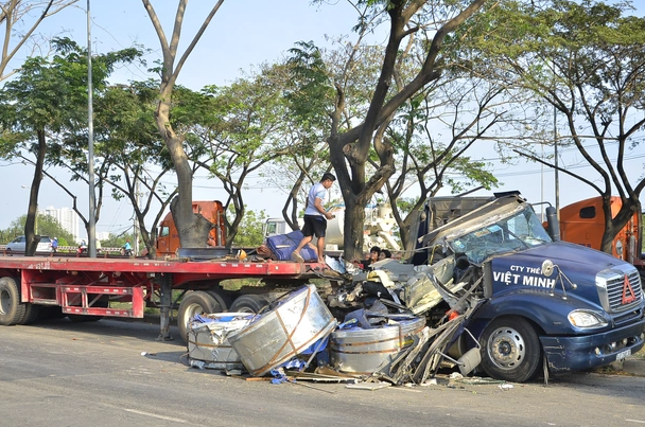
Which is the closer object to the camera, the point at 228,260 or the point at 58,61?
the point at 228,260

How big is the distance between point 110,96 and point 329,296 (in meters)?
21.4

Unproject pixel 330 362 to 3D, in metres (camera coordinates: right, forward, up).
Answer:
(0.10, 9.64, -1.88)

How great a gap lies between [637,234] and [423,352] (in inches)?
680

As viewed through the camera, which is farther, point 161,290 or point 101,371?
point 161,290

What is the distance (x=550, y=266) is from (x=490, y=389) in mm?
1643

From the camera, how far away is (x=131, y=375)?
9710 mm

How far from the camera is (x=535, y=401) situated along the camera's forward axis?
814 centimetres

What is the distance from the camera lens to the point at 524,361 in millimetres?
9034

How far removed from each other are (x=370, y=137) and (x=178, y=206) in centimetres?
601

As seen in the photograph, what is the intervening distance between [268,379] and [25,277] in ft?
26.1

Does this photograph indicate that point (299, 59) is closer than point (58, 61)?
Yes

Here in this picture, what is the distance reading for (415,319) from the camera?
9587 mm

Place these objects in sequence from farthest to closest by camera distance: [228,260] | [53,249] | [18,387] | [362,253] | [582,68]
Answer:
[53,249]
[582,68]
[362,253]
[228,260]
[18,387]

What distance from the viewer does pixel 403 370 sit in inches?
357

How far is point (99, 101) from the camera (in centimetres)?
2977

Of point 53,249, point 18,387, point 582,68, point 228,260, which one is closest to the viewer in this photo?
point 18,387

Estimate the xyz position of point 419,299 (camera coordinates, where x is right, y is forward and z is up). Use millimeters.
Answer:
(1268, 9991, -1122)

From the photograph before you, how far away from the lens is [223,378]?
9.64 metres

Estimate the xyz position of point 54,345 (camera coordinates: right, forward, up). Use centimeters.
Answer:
(-440, 1262, -218)

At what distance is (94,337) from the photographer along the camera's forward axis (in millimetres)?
14012

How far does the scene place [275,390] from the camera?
8806 millimetres

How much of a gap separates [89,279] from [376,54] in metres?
15.7
